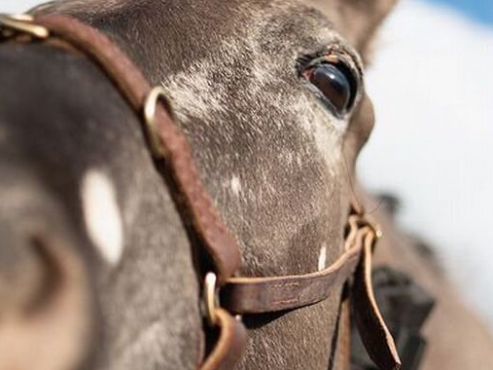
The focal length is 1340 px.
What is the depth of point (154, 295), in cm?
82.5
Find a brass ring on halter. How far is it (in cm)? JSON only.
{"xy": [153, 121], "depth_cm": 83.6}
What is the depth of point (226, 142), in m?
0.924
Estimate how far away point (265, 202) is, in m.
0.947
